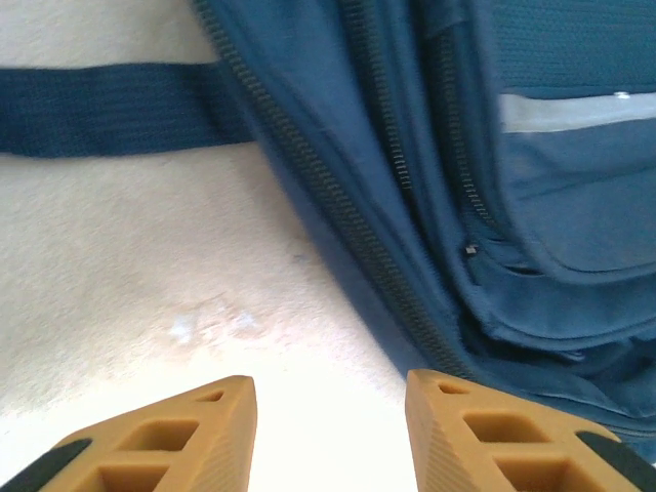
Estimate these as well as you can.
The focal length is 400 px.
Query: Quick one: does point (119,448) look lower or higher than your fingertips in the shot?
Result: lower
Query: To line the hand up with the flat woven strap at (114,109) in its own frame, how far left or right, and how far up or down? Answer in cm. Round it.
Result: left by 6 cm; up by 6 cm
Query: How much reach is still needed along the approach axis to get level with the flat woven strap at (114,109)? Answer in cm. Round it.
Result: approximately 4 cm
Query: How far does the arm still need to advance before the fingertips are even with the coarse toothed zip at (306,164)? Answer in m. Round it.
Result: approximately 0.02 m
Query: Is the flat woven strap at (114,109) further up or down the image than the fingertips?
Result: up
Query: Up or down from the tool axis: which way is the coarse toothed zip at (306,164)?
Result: up
